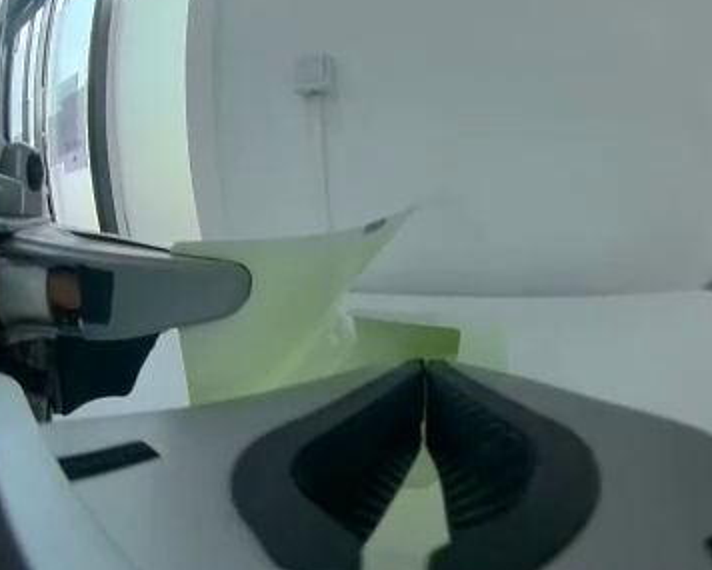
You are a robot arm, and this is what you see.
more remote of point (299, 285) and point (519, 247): point (519, 247)
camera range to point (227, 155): 71.1 centimeters
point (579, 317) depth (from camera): 45.9 centimeters
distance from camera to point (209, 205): 75.7 centimeters
